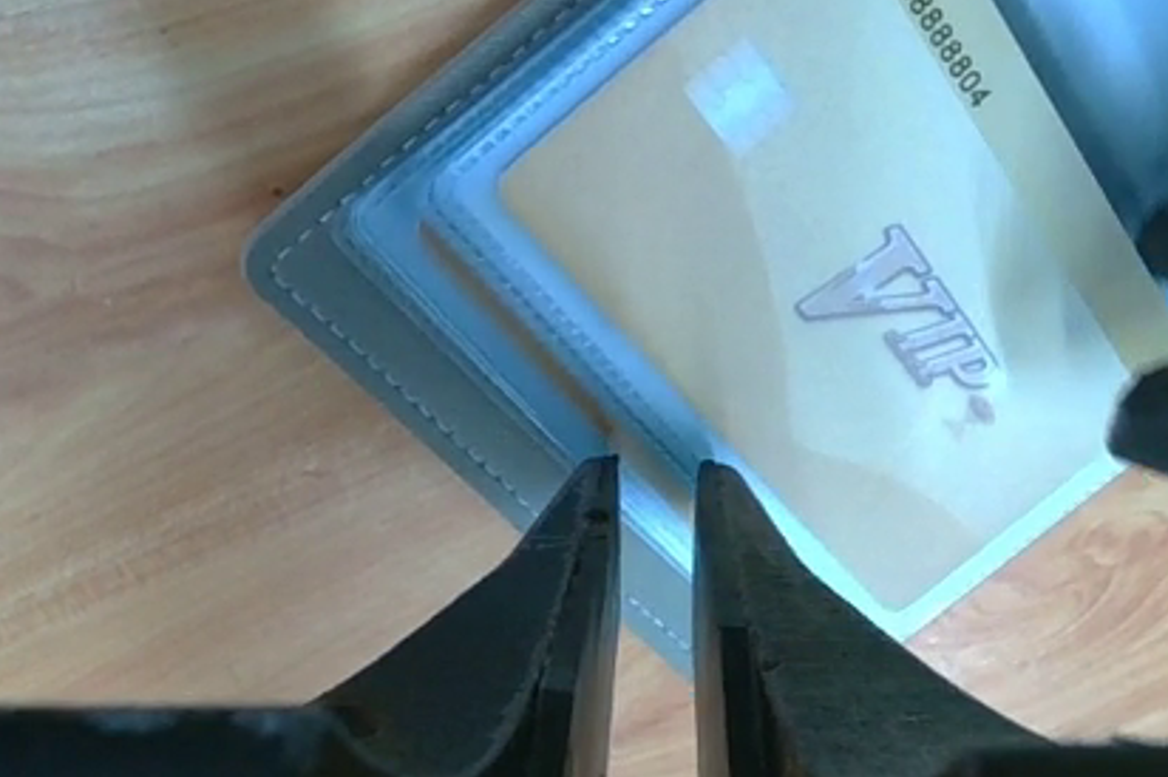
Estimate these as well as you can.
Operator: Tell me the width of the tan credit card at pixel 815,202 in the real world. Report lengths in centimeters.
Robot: 5.4 cm.
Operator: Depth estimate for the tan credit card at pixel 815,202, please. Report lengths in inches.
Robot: 5.5 in.
